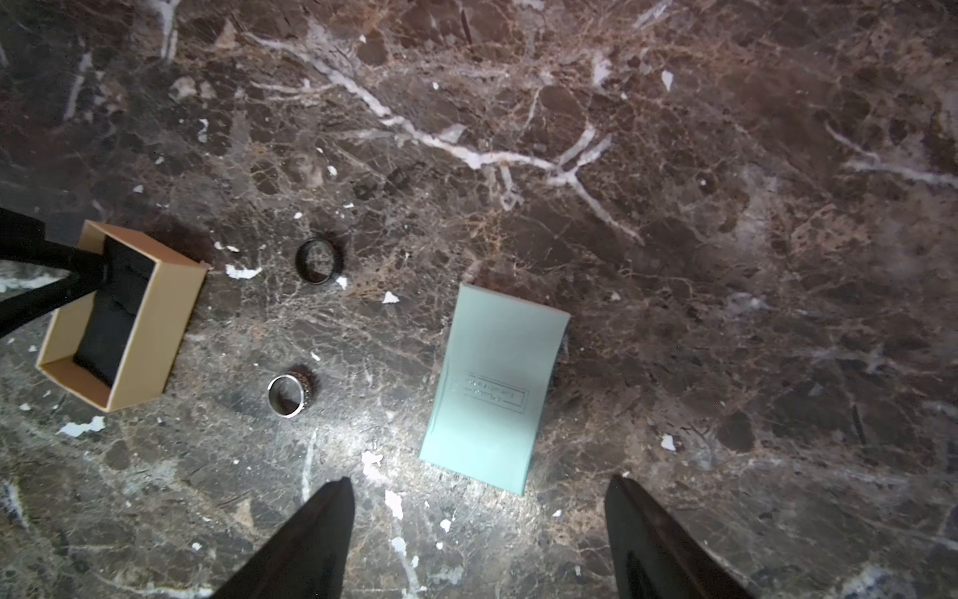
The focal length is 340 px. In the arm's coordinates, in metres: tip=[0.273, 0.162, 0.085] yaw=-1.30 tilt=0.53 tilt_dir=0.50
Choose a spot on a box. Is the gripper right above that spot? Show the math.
Box: pixel (177, 275)
Where the gripper would land: (491, 435)
Error right in the image: about -0.162 m
Error up in the image: about 0.069 m
Image right, in the arm's axes = (cos(yaw), sin(yaw)) = (cos(-1.30), sin(-1.30)) = (0.267, -0.964)
Image up, in the arm's axes = (-sin(yaw), cos(yaw)) = (0.964, 0.267)
Move = error right * image right + error up * image up = -0.162 * (0.267, -0.964) + 0.069 * (0.964, 0.267) = (0.023, 0.175) m
New position = tip + move = (0.273, 0.162) + (0.023, 0.175) = (0.296, 0.337) m
Distance to move = sqrt(0.023^2 + 0.175^2) = 0.177 m
Lined up (within 0.02 m)? 0.177 >= 0.02, so no
